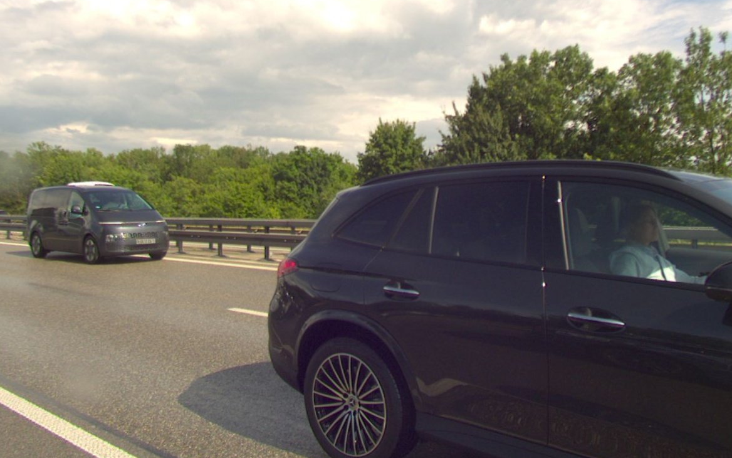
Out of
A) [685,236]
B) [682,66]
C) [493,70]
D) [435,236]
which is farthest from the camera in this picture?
[493,70]

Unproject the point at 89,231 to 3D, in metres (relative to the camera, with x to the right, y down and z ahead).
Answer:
(-6.80, 0.06, 15.22)

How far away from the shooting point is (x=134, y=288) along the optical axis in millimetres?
11039

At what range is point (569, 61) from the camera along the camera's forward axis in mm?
39232

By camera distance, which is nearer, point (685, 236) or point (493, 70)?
point (685, 236)

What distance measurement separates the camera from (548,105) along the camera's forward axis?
127 ft

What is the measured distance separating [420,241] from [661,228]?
64.4 inches

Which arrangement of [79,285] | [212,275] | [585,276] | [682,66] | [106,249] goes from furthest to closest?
[682,66] → [106,249] → [212,275] → [79,285] → [585,276]

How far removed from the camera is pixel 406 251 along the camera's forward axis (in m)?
3.86

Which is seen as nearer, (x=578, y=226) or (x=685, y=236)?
(x=685, y=236)

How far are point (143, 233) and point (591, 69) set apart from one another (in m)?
32.0

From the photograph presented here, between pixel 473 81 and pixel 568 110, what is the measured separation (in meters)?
9.07

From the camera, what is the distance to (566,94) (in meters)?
43.2

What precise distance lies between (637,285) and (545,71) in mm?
40623

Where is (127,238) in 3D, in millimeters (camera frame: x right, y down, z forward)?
(-6005, 240, 15615)

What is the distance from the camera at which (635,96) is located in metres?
34.2

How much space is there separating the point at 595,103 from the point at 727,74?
779 cm

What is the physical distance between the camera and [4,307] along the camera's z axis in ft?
29.6

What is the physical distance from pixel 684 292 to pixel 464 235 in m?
1.41

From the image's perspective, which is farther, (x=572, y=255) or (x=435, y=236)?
(x=435, y=236)

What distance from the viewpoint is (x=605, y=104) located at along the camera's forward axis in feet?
123

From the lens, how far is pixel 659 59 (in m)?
35.8

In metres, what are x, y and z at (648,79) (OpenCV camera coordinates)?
(15.55, -7.98, 34.40)
